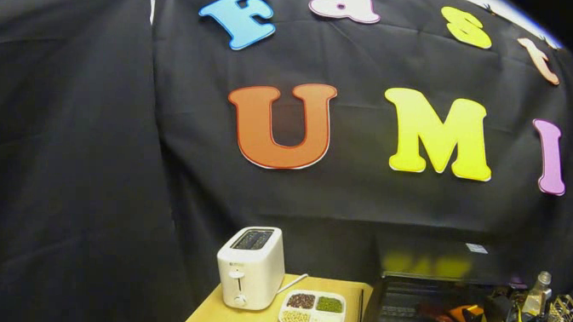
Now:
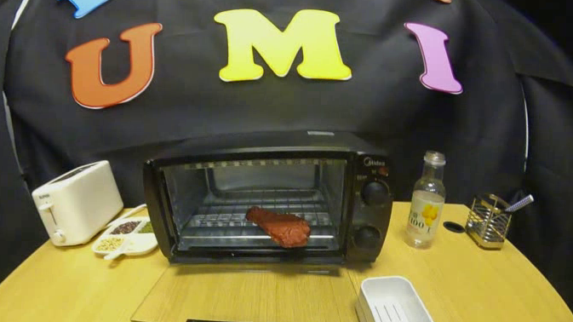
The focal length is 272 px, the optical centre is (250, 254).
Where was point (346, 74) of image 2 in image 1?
[487, 176]
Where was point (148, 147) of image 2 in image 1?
[314, 220]
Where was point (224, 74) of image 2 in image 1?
[393, 162]
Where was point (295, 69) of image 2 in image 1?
[450, 166]
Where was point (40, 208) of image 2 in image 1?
[228, 274]
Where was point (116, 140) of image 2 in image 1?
[281, 206]
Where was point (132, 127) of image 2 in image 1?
[299, 196]
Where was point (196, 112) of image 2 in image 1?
[366, 196]
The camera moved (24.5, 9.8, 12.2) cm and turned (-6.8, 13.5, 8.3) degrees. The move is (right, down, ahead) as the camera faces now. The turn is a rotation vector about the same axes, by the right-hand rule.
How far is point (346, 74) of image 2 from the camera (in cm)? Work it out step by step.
In image 1: (487, 176)
Lens distortion: too large to triangulate
Depth by eye ≈ 49.3 cm
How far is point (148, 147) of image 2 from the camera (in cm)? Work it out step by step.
In image 1: (314, 220)
Lens distortion: too large to triangulate
Depth by eye ≈ 60.6 cm
